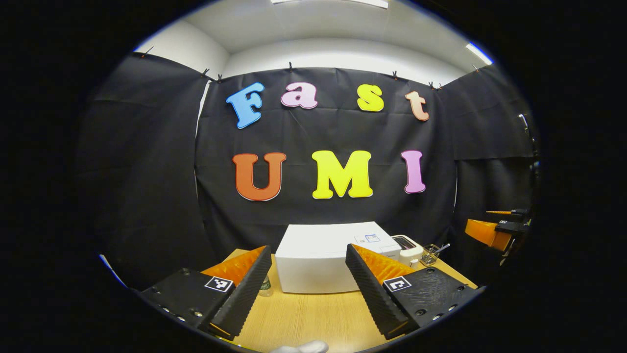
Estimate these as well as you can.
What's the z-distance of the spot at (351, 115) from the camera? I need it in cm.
80.5
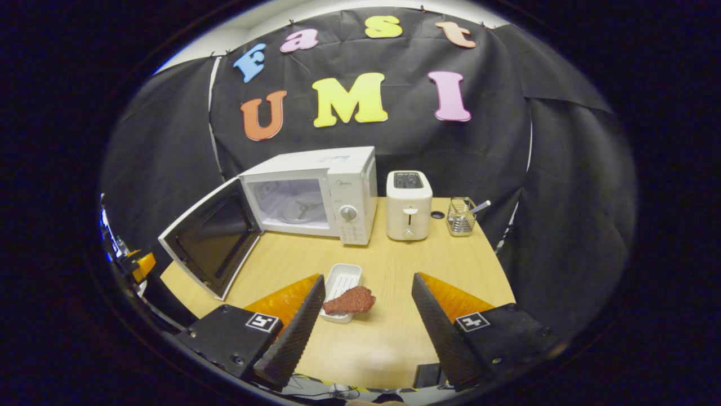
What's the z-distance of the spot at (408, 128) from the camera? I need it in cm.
73.8
